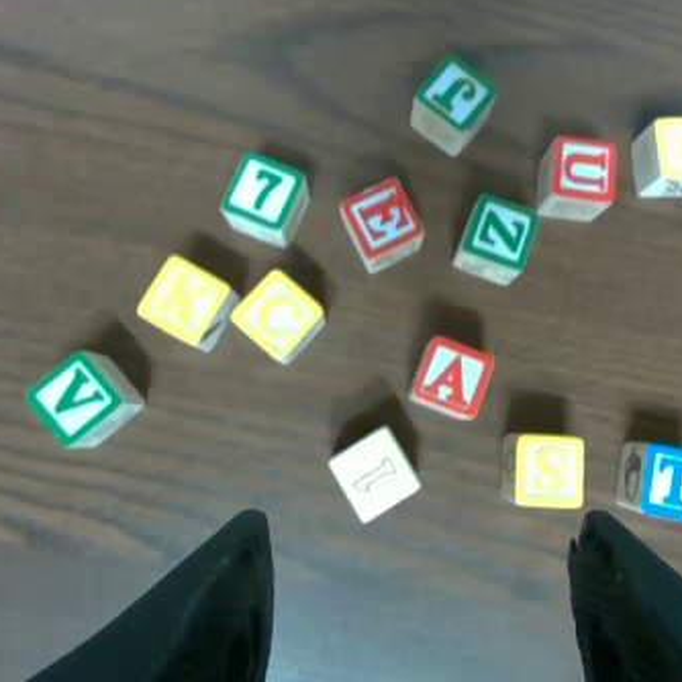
fingertips → the green-faced cube at <82, 399>: 228 mm
forward gripper travel left to the yellow-faced cube at <278, 315>: 188 mm
the yellow-faced cube at <278, 315> side relative to gripper (left/right): left
